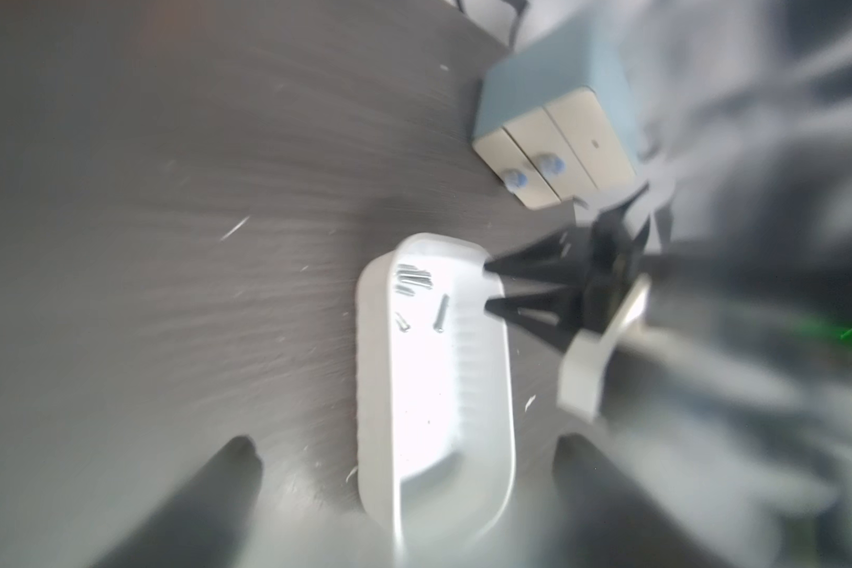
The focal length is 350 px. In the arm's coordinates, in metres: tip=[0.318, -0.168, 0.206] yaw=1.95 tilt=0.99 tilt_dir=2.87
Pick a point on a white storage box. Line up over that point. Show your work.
White storage box: at (435, 415)
Where the gripper would land: (202, 406)
Gap right in the image ≈ 0.227 m
Gap up in the image ≈ -0.026 m
Image right, in the arm's axes = (cos(yaw), sin(yaw)) = (cos(1.95), sin(1.95)) = (-0.370, 0.929)
Image up, in the arm's axes = (-sin(yaw), cos(yaw)) = (-0.929, -0.370)
Move = gap right × image right + gap up × image up = 0.227 × (-0.370, 0.929) + (-0.026) × (-0.929, -0.370) = (-0.060, 0.221) m
New position = tip + move = (0.318, -0.168) + (-0.060, 0.221) = (0.258, 0.053) m
Distance to move = √((-0.060)² + 0.221²) = 0.229 m
Lined up to begin with (within 0.02 m)? 0.229 ≥ 0.02, so no
